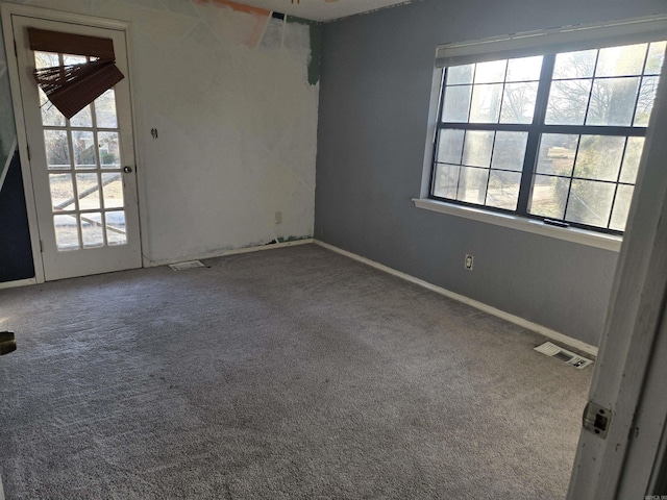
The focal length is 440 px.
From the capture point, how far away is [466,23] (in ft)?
10.7

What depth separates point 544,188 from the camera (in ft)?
10.0

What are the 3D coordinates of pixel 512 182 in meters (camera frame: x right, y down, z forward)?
(1.33, -0.50, 3.24)

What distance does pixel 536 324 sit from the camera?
10.2 ft

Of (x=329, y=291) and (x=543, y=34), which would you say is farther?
(x=329, y=291)

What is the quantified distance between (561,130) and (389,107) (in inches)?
61.8

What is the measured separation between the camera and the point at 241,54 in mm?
4164

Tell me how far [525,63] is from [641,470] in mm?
3130

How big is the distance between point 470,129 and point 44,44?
327 cm

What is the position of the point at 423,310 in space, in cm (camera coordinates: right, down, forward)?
(70, 47, 338)

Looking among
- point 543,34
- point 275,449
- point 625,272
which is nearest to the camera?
point 625,272

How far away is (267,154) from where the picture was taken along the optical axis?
4594 mm

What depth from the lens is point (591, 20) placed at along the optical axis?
2.58 metres

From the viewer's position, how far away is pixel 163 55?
375cm

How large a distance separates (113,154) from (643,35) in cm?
382

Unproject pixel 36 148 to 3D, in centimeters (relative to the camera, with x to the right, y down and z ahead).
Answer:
(-228, -78, 335)

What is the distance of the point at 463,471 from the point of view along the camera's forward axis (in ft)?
5.92

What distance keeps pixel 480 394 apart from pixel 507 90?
2.19 m

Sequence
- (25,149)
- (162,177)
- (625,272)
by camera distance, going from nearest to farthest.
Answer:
(625,272), (25,149), (162,177)

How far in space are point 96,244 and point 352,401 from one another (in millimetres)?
2804

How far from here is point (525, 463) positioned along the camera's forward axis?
187 centimetres

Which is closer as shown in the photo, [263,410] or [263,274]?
[263,410]

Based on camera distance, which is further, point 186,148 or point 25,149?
point 186,148
